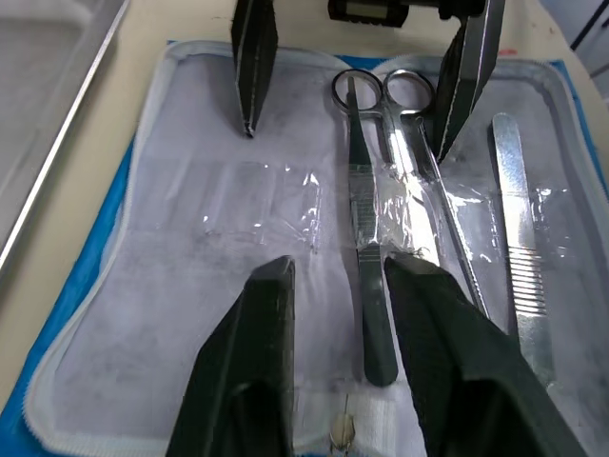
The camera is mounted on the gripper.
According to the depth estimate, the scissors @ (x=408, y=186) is 137 millimeters from the camera.
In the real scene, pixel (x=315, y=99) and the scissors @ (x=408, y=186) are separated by 55 millimeters, point to point.
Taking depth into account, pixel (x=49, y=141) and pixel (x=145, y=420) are 128 millimeters apart.
